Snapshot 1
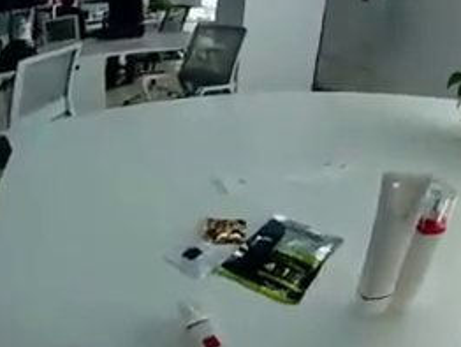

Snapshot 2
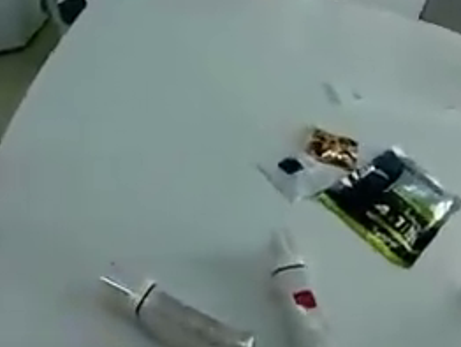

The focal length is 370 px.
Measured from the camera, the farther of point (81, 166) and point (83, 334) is point (81, 166).
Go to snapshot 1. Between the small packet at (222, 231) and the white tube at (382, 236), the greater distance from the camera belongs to the small packet.
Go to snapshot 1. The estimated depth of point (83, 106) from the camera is 89.1in.
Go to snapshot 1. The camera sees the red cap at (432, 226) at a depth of 13.7in.
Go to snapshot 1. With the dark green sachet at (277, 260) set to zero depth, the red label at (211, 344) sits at -5.9in.
